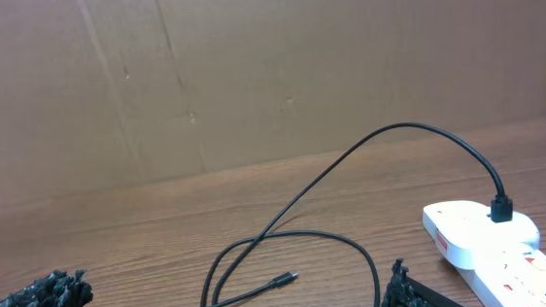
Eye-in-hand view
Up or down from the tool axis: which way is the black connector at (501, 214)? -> Down.
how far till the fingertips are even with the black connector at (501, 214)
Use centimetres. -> 15.3cm.
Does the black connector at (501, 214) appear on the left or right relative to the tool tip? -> Right.
